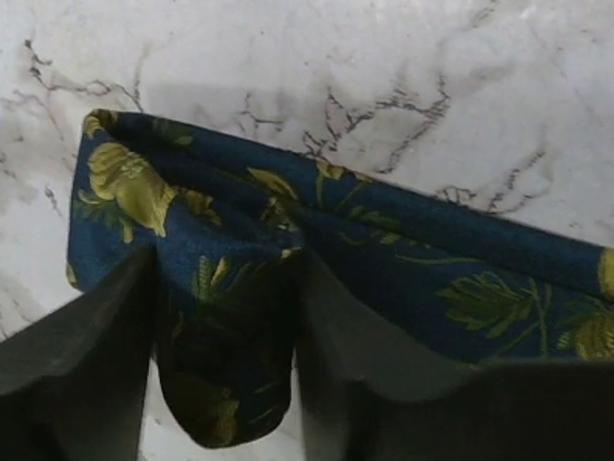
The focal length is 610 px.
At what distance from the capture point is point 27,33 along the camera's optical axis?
0.201 m

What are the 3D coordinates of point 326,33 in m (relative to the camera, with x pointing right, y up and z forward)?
(0.005, 0.050, 0.152)

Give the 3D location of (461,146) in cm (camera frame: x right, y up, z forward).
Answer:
(3.5, 2.0, 14.3)

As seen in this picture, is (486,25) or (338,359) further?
(486,25)

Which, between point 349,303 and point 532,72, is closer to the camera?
point 349,303

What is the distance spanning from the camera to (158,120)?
0.559ft

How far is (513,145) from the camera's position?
13.8cm

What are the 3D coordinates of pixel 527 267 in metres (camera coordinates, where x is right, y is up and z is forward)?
(0.047, -0.008, 0.136)

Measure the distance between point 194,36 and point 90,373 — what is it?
0.114 metres

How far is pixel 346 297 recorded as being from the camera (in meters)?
0.111

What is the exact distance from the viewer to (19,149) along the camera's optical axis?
21.5 centimetres

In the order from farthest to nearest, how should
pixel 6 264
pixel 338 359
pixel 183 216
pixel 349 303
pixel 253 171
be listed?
pixel 6 264
pixel 253 171
pixel 183 216
pixel 349 303
pixel 338 359

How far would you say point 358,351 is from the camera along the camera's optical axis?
86 mm

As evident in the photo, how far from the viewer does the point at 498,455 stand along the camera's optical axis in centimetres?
3.7

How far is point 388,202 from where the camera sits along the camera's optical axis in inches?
5.82

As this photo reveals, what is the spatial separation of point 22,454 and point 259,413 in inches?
3.16

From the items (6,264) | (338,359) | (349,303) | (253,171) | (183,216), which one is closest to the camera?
(338,359)

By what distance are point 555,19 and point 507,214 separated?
0.043m

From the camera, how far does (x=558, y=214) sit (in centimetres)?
13.7

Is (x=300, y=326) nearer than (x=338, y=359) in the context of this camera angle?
No

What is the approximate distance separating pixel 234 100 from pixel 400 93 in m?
0.048

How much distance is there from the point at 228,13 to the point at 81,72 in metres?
0.062
